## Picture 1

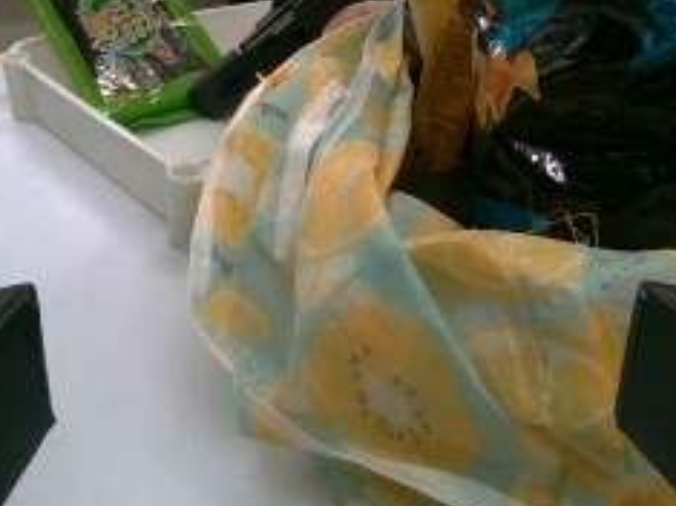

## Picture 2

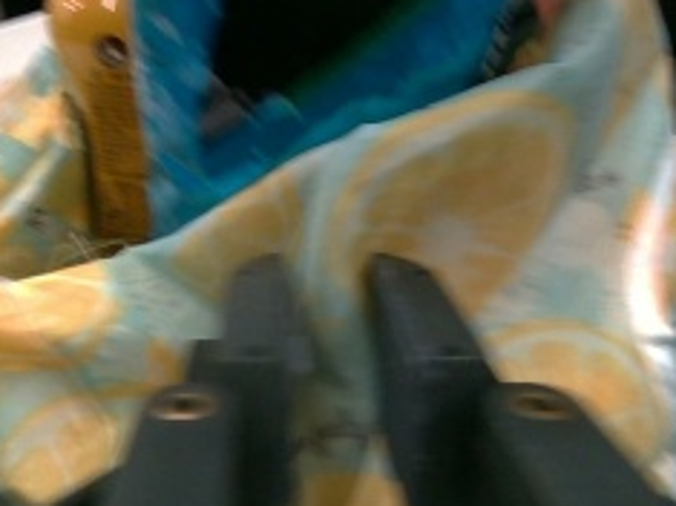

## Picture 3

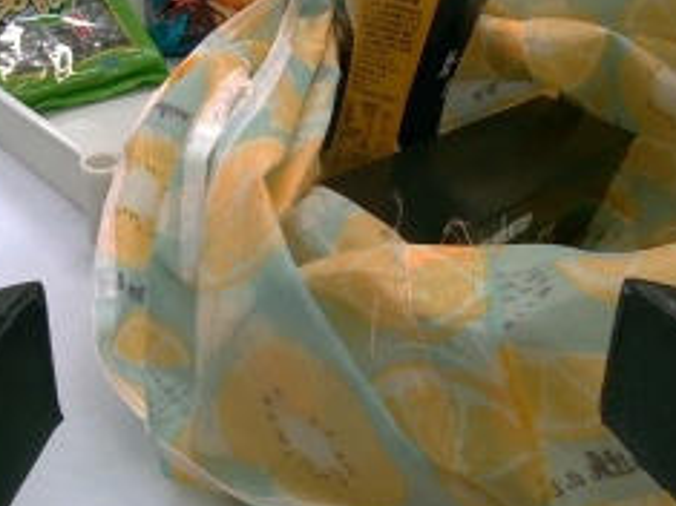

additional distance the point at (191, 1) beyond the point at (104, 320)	217 millimeters
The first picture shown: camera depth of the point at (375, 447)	163 millimeters
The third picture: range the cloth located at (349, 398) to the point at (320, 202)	64 millimeters
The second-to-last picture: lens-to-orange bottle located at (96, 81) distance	198 millimeters
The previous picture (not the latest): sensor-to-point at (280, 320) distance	84 millimeters
